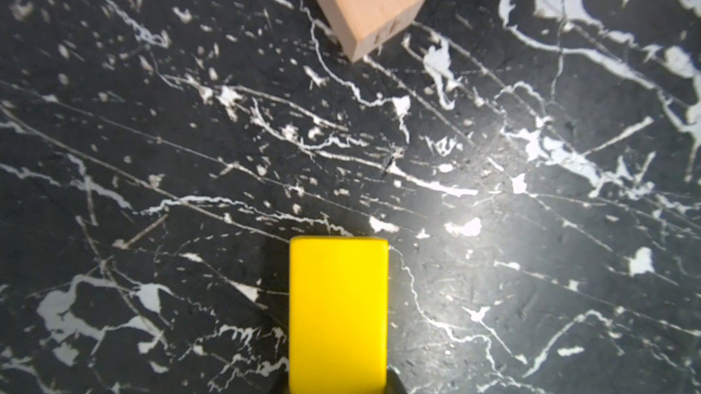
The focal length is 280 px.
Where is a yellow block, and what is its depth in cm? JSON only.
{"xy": [338, 267], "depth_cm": 7.6}
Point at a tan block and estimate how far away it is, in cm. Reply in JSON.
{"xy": [368, 14], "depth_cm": 7.9}
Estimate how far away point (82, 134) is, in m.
0.089
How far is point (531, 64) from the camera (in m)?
0.099
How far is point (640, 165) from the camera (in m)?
0.107
